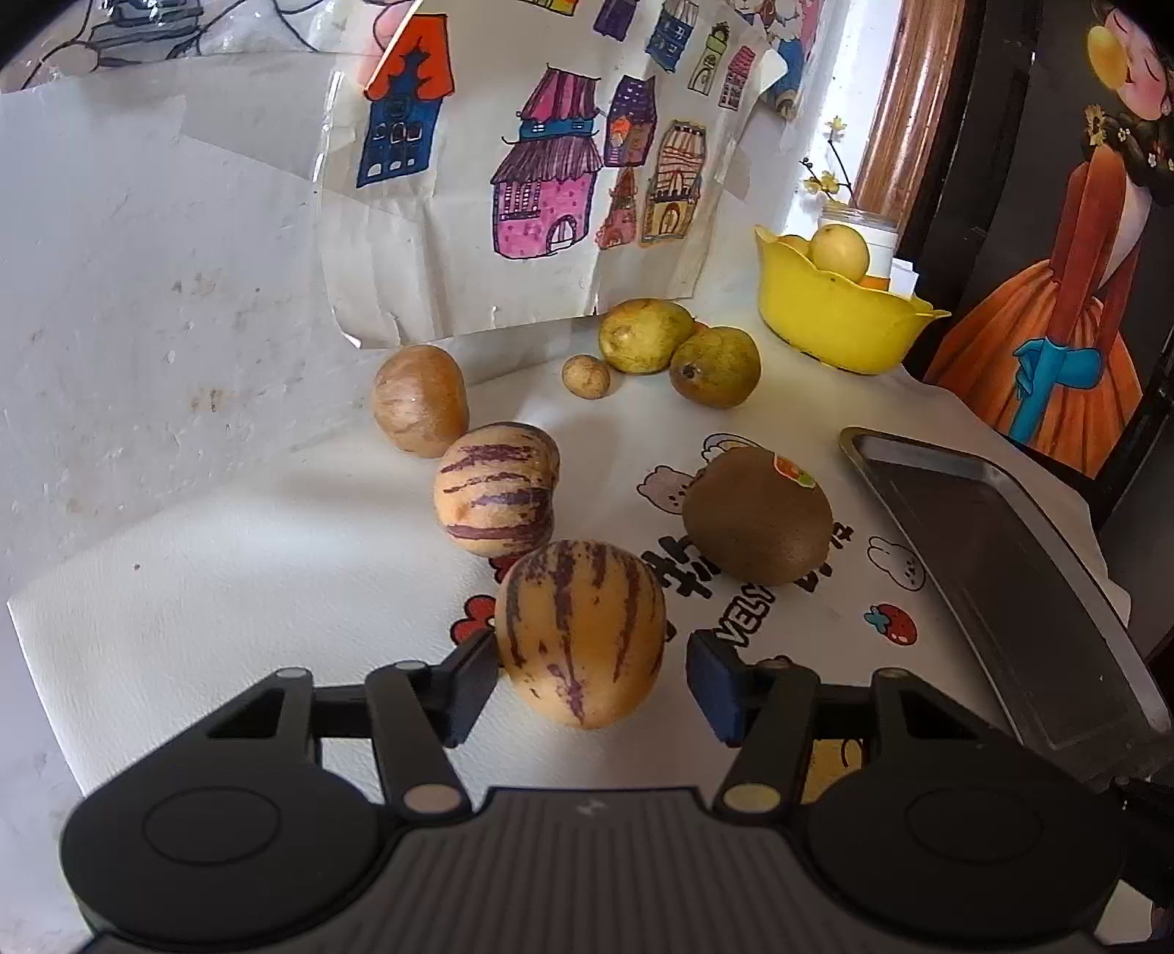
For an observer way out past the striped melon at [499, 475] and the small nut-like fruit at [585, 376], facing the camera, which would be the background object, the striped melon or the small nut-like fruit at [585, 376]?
The striped melon

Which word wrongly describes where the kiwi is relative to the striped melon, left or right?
Left

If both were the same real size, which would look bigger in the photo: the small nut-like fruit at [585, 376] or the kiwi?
The kiwi

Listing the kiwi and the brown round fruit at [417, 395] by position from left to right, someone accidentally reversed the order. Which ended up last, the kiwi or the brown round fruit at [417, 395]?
The brown round fruit

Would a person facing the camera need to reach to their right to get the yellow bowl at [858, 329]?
No

